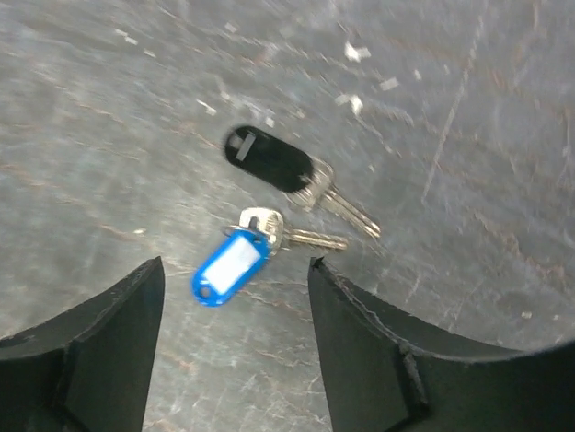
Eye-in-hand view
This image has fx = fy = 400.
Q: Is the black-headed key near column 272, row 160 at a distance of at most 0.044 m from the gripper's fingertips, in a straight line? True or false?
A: false
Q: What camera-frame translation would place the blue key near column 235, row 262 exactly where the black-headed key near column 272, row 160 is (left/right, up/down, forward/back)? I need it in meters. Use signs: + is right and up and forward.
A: [0.019, 0.050, 0.000]
